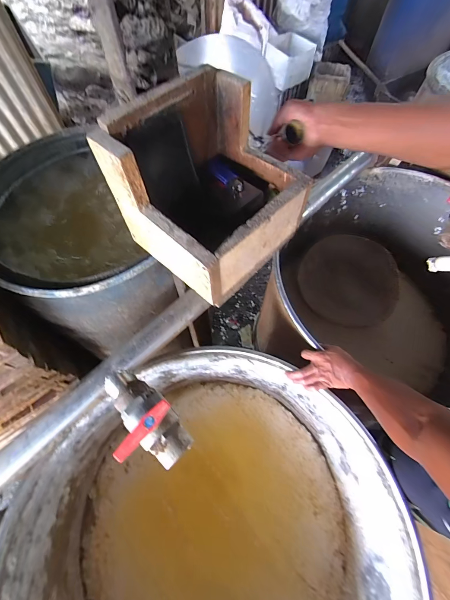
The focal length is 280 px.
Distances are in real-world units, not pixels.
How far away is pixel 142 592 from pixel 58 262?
0.901 metres

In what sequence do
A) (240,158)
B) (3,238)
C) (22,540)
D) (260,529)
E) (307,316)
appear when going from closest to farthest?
(240,158) < (22,540) < (3,238) < (260,529) < (307,316)

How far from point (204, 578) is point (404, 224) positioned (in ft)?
4.555

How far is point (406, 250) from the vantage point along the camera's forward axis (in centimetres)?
120.9

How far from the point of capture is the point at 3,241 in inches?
28.30

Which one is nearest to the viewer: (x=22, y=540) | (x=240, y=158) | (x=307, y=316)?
(x=240, y=158)

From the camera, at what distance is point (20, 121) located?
171.7 cm

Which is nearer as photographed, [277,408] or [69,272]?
[69,272]

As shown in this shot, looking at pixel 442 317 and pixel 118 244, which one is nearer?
pixel 118 244

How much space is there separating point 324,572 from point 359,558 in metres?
0.116

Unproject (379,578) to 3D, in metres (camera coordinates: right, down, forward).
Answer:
(0.344, 0.619, 0.621)

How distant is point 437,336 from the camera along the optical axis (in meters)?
1.164

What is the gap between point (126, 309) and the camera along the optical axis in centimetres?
68.5

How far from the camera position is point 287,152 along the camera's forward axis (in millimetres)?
507

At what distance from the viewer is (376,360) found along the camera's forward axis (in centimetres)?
112.6

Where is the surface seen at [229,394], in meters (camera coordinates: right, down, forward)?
(0.017, 0.332, 0.984)

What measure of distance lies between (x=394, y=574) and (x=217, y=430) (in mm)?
545

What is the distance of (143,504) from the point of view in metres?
0.843

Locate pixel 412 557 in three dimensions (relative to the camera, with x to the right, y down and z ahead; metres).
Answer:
(0.351, 0.482, 0.524)

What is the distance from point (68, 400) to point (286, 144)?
2.137 ft

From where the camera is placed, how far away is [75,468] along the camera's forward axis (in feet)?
2.461

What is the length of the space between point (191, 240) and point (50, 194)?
26.01 inches

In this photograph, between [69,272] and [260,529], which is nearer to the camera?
[69,272]
